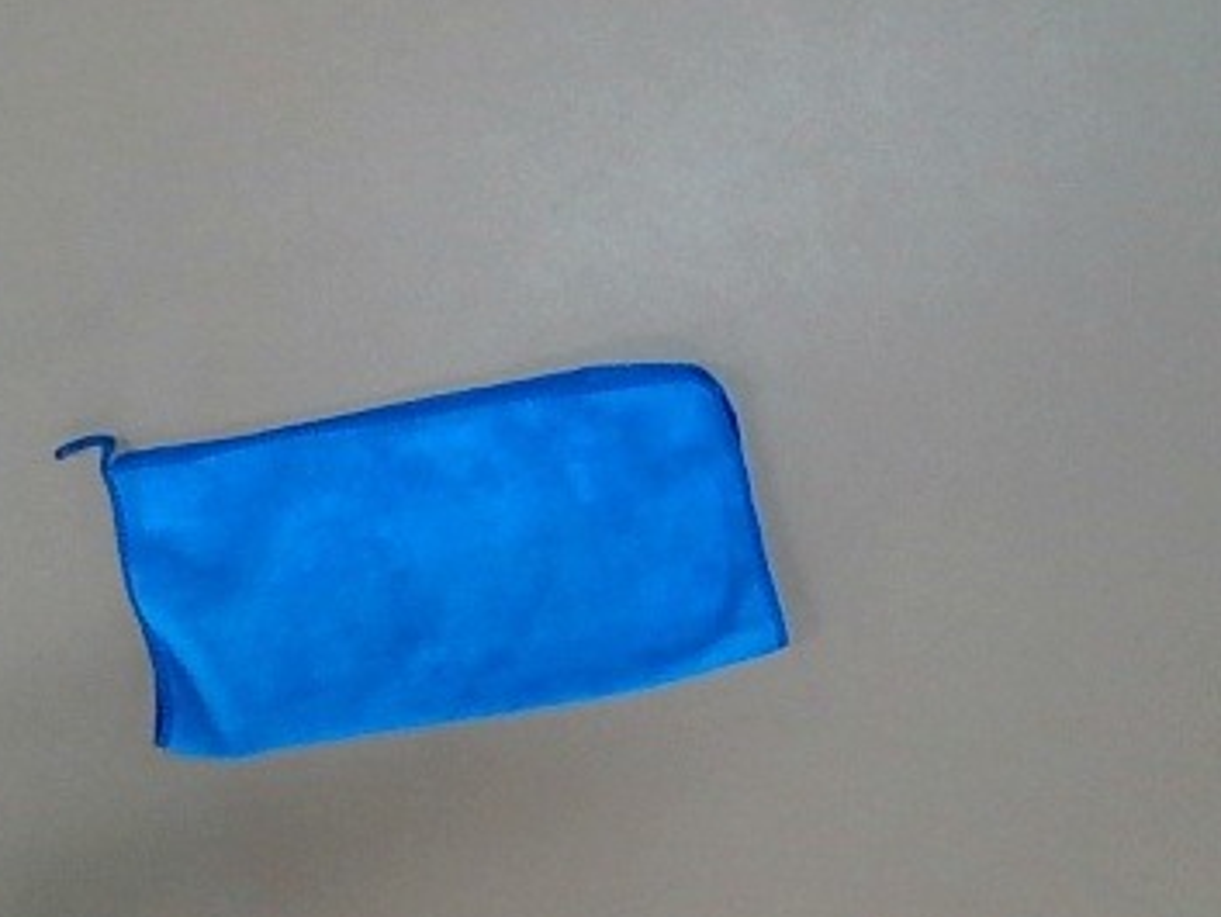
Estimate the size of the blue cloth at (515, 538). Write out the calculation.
True size ~ 28.7 cm
Endpoints: (133, 601), (748, 500)
Size in pixels = sqrt((748 - 133)**2 + (601 - 500)**2) = 623 px
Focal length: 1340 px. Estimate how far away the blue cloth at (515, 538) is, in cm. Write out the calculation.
Distance = focal length * true size / size in pixels = 1340 * 28.7 / 623 = 61.7 cm
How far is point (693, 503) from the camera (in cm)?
61.7
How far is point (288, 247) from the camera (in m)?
0.605
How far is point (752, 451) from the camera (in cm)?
61.9
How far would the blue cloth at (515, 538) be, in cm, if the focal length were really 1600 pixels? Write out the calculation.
Distance = focal length * true size / size in pixels = 1600 * 28.7 / 623 = 73.7 cm
